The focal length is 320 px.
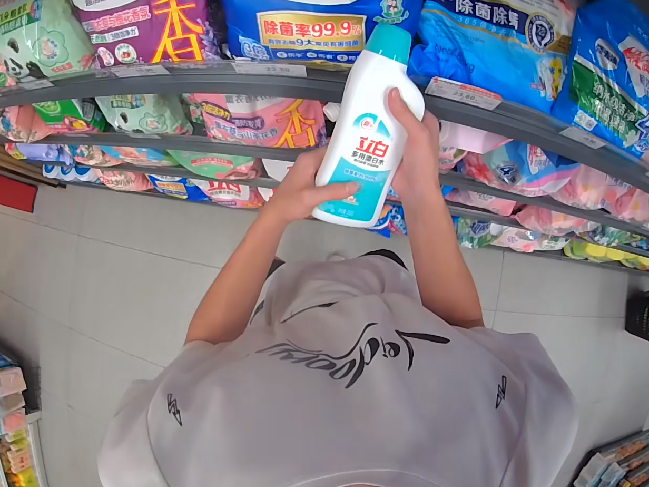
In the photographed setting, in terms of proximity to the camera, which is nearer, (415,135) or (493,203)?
(415,135)

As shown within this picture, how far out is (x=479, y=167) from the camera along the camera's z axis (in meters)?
0.65

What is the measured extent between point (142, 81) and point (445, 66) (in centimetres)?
47.7

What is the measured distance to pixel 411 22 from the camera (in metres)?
0.30

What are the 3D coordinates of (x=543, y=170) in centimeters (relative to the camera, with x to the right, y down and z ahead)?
(49.8, -14.8, 59.1)

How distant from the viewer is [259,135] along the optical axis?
601mm

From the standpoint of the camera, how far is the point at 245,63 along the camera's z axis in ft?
1.23

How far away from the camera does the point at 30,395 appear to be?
1.54 m

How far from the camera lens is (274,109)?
551 mm

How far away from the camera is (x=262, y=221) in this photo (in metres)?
0.41

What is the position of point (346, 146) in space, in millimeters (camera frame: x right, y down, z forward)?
(26, -106, 348)

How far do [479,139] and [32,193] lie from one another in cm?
250.3

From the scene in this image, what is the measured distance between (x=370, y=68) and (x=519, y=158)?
426mm

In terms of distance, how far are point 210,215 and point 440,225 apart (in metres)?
1.59

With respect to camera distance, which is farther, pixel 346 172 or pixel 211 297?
pixel 211 297

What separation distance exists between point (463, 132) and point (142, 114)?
683 millimetres

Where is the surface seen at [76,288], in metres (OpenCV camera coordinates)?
(-1.516, 0.310, 1.559)

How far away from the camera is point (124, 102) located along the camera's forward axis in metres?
0.61

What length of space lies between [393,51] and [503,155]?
1.341ft

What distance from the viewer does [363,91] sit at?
0.32m

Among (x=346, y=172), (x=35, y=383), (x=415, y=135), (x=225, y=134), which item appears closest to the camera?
(x=415, y=135)

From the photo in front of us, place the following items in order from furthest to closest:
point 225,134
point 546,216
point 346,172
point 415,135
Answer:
1. point 546,216
2. point 225,134
3. point 346,172
4. point 415,135

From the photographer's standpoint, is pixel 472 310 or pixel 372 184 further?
pixel 472 310
